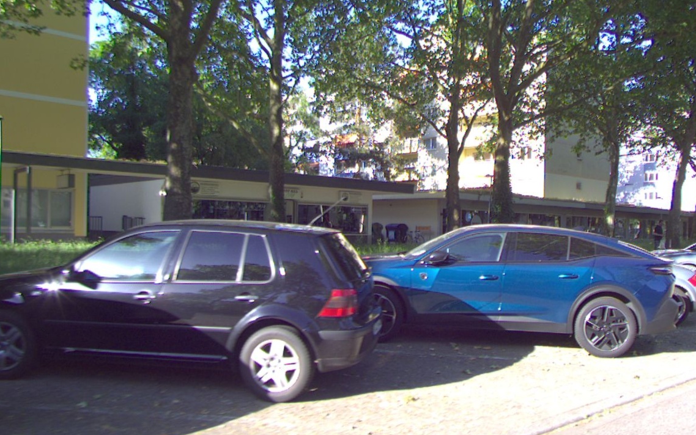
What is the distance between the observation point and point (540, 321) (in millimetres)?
7163

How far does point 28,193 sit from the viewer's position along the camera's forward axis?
2212cm

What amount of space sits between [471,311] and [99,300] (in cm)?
416

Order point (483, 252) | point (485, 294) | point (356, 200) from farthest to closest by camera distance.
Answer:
point (356, 200)
point (483, 252)
point (485, 294)

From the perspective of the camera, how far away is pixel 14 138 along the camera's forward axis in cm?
2545

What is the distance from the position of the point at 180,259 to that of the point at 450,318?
3455 millimetres

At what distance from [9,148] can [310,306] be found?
2067 cm

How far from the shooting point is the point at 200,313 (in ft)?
16.8

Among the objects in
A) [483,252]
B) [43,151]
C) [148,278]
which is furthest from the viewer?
[43,151]

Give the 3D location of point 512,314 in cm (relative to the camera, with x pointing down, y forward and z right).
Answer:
(113, 720, 199)

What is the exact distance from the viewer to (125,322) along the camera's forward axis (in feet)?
17.1

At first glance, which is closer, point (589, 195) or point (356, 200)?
point (356, 200)

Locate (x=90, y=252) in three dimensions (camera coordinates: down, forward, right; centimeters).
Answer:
(29, 545, -226)

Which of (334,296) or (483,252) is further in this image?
(483,252)

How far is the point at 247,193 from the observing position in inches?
1191

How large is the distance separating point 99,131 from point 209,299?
49.6 metres

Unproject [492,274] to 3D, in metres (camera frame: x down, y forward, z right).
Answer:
(0.66, 7.19, 1.74)

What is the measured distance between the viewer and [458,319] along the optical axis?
7.24m

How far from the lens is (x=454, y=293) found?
7306mm

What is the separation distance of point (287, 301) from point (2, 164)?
22153 mm

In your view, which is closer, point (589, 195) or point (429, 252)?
point (429, 252)

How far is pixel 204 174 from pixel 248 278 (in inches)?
872

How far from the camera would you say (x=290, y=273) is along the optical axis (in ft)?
17.0
